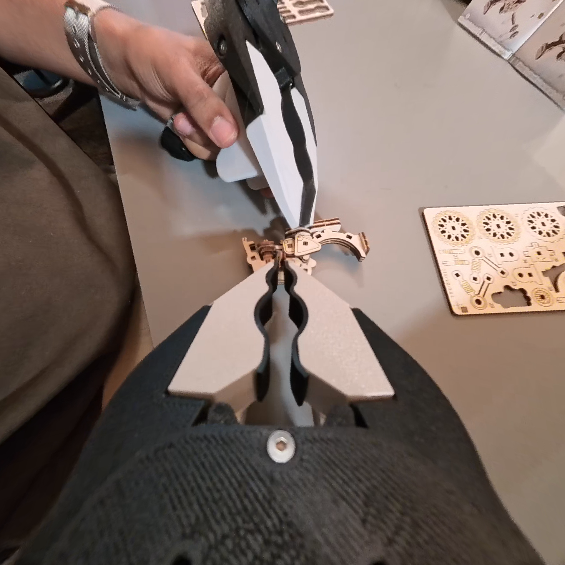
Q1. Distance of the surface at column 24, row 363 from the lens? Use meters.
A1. 0.152 m.

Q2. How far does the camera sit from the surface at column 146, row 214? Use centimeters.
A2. Estimated at 20.4 cm.

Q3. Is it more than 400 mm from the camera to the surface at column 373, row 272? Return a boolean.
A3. False

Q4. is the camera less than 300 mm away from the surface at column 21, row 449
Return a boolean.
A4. True

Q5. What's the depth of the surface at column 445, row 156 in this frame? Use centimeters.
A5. About 22.1 cm.

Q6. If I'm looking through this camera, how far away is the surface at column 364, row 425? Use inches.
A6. Maybe 2.3 in.

